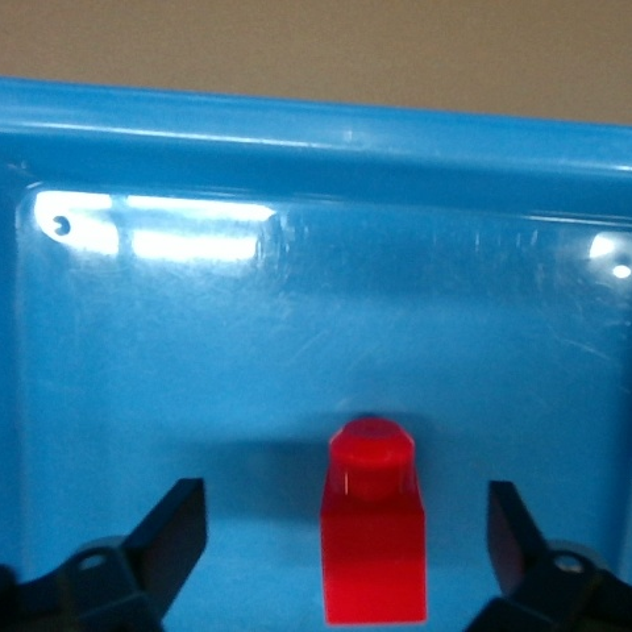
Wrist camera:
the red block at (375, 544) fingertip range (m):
0.02
